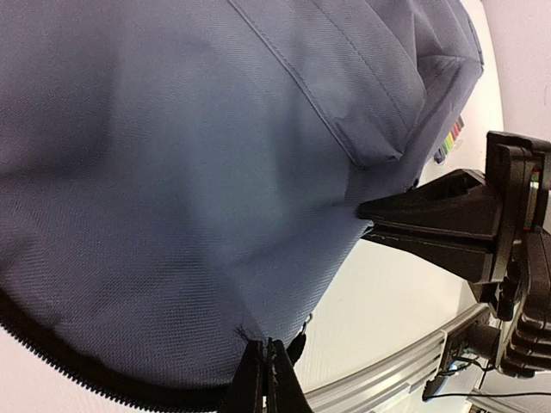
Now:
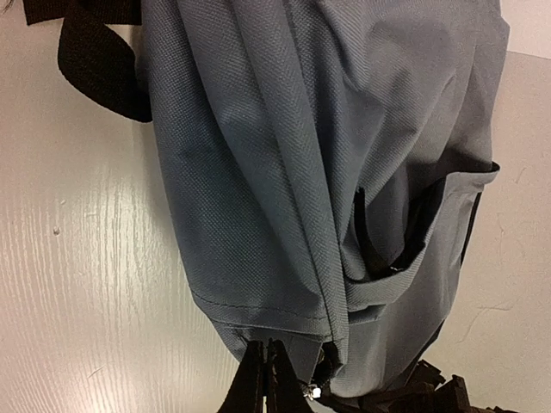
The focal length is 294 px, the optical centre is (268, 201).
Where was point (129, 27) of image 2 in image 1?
out of view
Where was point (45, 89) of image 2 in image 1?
out of view
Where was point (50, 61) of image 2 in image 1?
out of view
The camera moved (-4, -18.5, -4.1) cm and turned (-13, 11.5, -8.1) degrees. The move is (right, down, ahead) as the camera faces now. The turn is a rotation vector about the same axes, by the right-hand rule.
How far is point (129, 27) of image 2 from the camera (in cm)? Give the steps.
In image 1: out of view, so can't triangulate
Estimated depth ≈ 11.4 cm
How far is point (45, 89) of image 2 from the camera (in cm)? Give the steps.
In image 1: out of view, so can't triangulate
Estimated depth ≈ 10.6 cm
